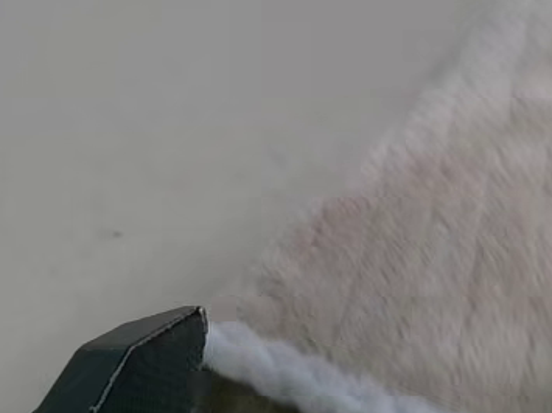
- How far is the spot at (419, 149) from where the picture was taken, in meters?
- 0.160 meters
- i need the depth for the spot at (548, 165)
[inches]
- 5.7 inches
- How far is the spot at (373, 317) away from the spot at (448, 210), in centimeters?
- 3.4 centimeters
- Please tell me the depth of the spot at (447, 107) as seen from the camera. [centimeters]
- 16.9 centimeters
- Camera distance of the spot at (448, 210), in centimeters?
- 14.1 centimeters
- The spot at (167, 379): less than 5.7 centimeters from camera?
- no
